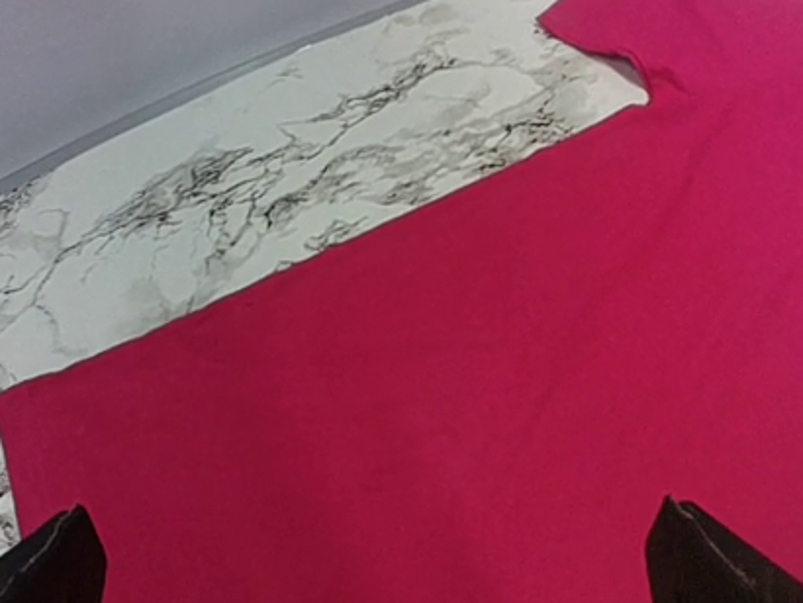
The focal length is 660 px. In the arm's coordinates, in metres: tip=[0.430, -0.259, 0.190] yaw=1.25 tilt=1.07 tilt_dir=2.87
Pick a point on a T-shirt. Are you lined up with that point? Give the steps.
T-shirt: at (406, 453)
Spot straight below the gripper: (422, 601)
Offset right in the image ~ -0.005 m
Offset up in the image ~ 0.066 m
Image right, in the arm's axes = (cos(yaw), sin(yaw)) = (cos(1.25), sin(1.25)) = (0.315, 0.949)
Image up, in the arm's axes = (-sin(yaw), cos(yaw)) = (-0.949, 0.315)
Move = offset right * image right + offset up * image up = -0.005 * (0.315, 0.949) + 0.066 * (-0.949, 0.315) = (-0.064, 0.016) m
New position = tip + move = (0.430, -0.259) + (-0.064, 0.016) = (0.366, -0.243) m
Distance to move = sqrt((-0.064)**2 + 0.016**2) = 0.066 m
Lined up (within 0.02 m)? 0.066 >= 0.02, so no
